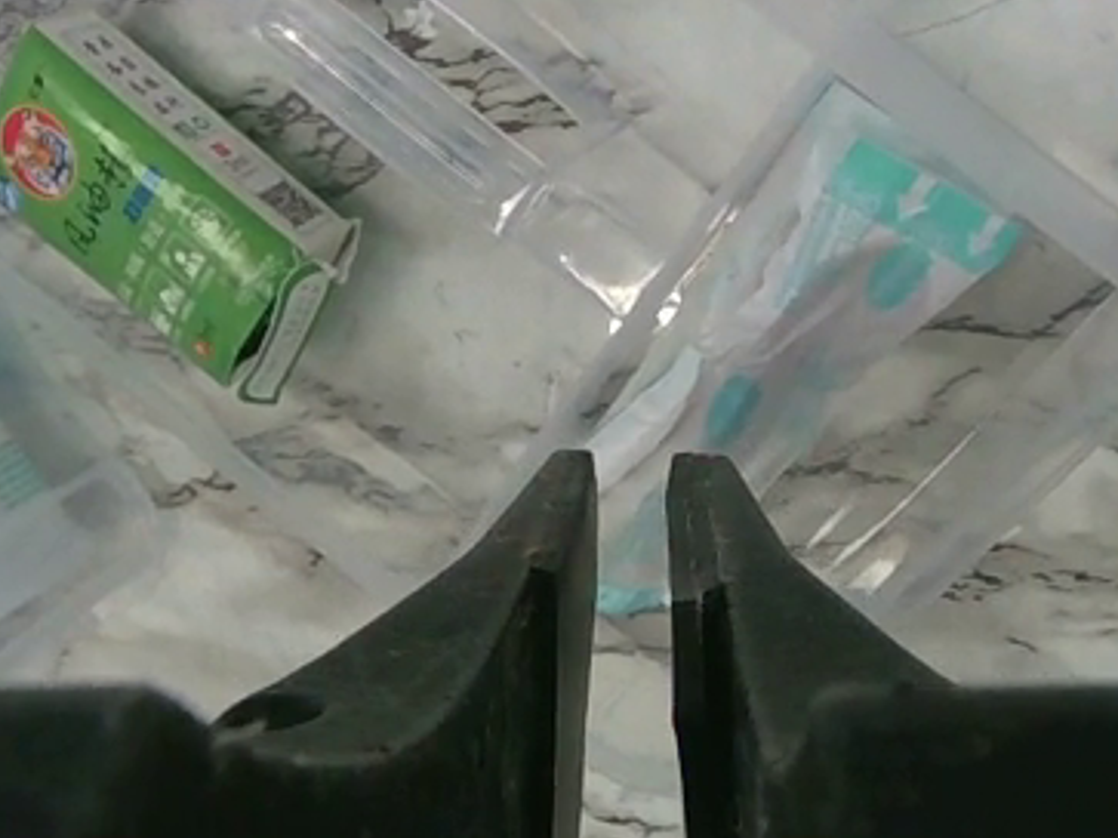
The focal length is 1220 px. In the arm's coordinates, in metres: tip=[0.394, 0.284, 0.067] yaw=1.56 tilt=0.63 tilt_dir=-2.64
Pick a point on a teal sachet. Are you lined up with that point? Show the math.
Teal sachet: pixel (854, 272)
Spot straight below the gripper: (711, 382)
Gap right in the picture ≈ 0.020 m
Gap up in the picture ≈ 0.017 m
Picture right, in the arm's axes = (cos(yaw), sin(yaw)) = (cos(1.56), sin(1.56)) = (0.011, 1.000)
Picture up, in the arm's axes = (-sin(yaw), cos(yaw)) = (-1.000, 0.011)
Move = gap right × picture right + gap up × picture up = 0.020 × (0.011, 1.000) + 0.017 × (-1.000, 0.011) = (-0.017, 0.020) m
Goal = tip + move = (0.394, 0.284) + (-0.017, 0.020) = (0.377, 0.304) m
Length of the move = √((-0.017)² + 0.020²) = 0.026 m
Lined up (within 0.02 m)? 0.026 ≥ 0.02, so no
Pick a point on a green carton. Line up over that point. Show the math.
Green carton: pixel (146, 207)
Spot straight below the gripper: (711, 382)
Gap right in the picture ≈ -0.090 m
Gap up in the picture ≈ 0.020 m
Picture right, in the arm's axes = (cos(yaw), sin(yaw)) = (cos(1.56), sin(1.56)) = (0.011, 1.000)
Picture up, in the arm's axes = (-sin(yaw), cos(yaw)) = (-1.000, 0.011)
Move = gap right × picture right + gap up × picture up = -0.090 × (0.011, 1.000) + 0.020 × (-1.000, 0.011) = (-0.021, -0.090) m
Goal = tip + move = (0.394, 0.284) + (-0.021, -0.090) = (0.373, 0.194) m
Length of the move = √((-0.021)² + (-0.090)²) = 0.092 m
Lined up to begin with (within 0.02 m)? 0.092 ≥ 0.02, so no
